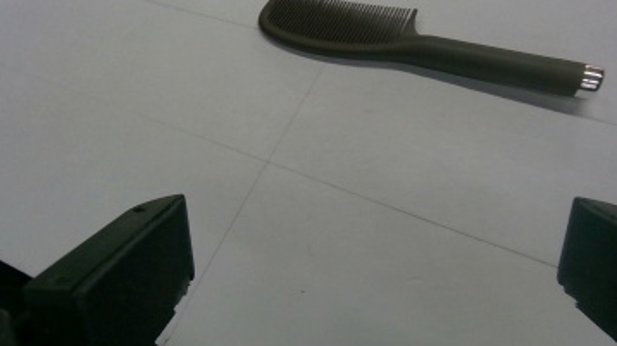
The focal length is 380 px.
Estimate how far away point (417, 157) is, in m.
0.210
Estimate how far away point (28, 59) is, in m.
0.270
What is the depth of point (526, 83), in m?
0.211
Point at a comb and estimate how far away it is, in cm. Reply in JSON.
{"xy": [423, 40], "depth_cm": 22.7}
